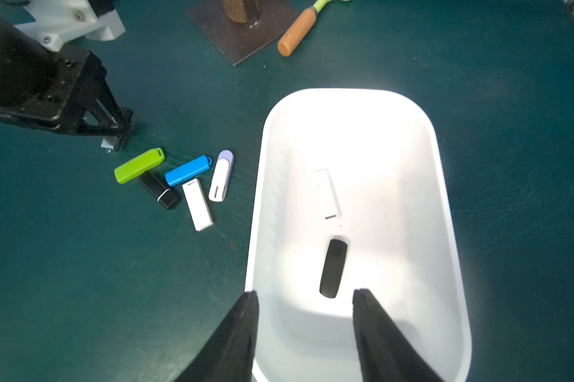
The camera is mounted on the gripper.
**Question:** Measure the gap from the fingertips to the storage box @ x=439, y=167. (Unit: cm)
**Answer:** The gap is 18.1 centimetres.

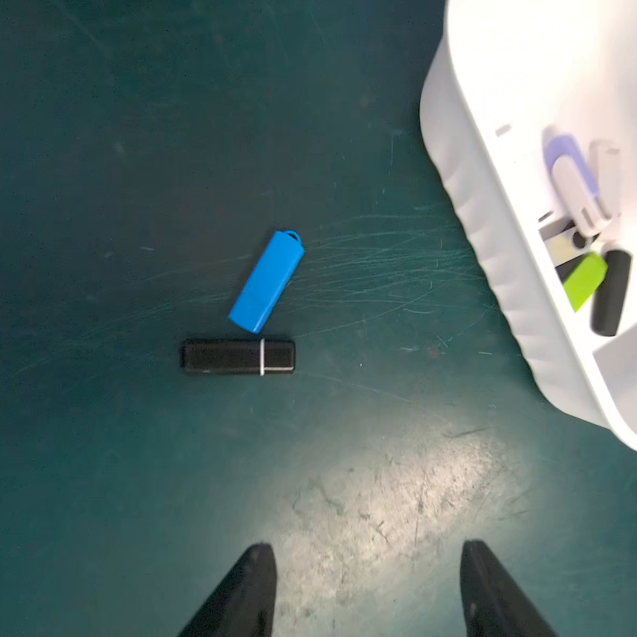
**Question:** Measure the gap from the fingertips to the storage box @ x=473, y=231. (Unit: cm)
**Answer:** The gap is 15.4 centimetres.

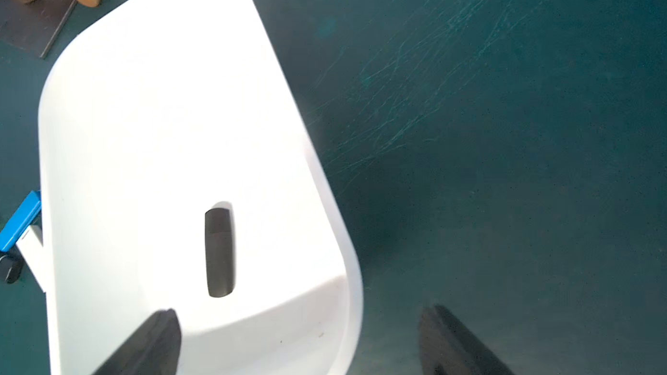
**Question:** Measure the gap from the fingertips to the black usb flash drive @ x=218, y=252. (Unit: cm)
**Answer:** The gap is 13.6 centimetres.

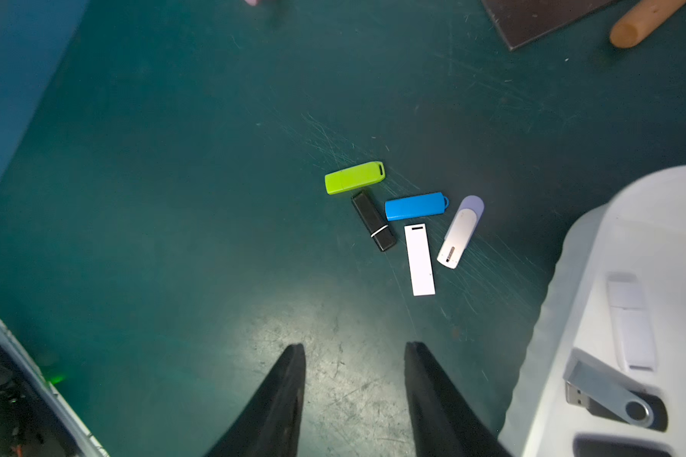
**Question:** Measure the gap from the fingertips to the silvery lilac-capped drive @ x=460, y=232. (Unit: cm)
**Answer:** The gap is 15.9 centimetres.

